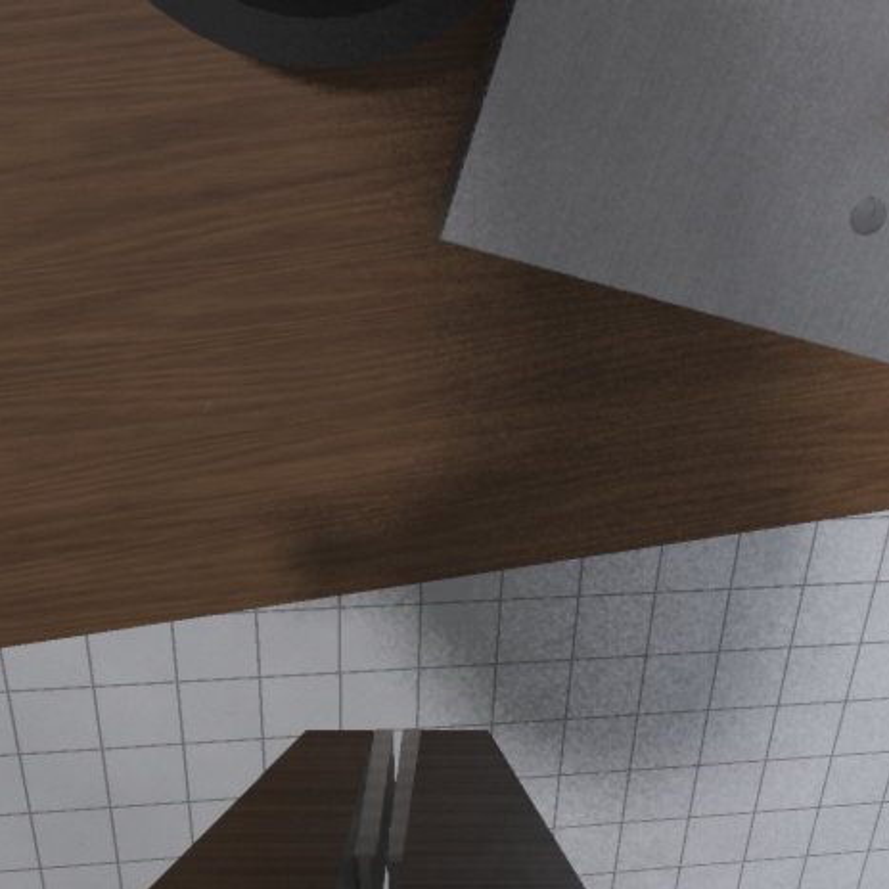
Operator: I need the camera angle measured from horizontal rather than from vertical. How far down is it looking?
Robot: 62 degrees.
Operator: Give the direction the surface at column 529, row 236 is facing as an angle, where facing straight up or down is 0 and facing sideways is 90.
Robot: 0 degrees.
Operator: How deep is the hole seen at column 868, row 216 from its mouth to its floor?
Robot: 0.3 inches.
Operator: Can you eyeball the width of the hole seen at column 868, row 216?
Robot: 0.4 inches.
